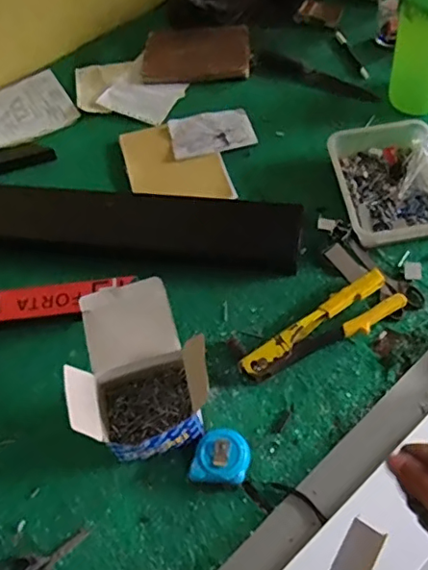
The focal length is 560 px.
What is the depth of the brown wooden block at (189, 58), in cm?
109.8
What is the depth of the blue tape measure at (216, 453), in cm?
70.4
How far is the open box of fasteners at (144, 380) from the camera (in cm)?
72.3
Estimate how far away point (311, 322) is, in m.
0.766
